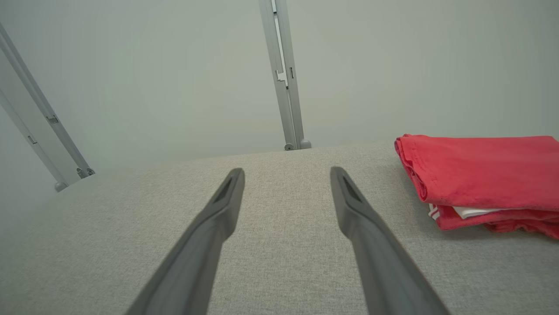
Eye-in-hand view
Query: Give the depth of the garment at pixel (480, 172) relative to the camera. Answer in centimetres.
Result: 22.4cm
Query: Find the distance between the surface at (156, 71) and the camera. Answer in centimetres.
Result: 66.0cm
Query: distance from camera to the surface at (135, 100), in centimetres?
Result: 72.3cm
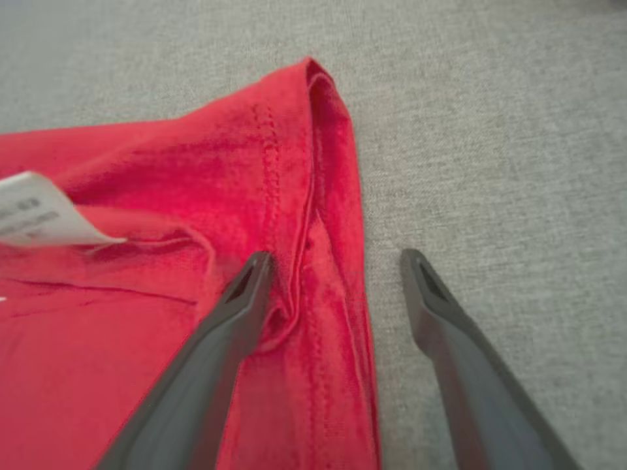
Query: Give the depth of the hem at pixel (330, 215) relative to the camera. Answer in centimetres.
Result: 10.7cm
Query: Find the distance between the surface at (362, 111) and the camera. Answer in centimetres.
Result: 12.2cm
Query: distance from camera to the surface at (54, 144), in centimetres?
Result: 13.7cm
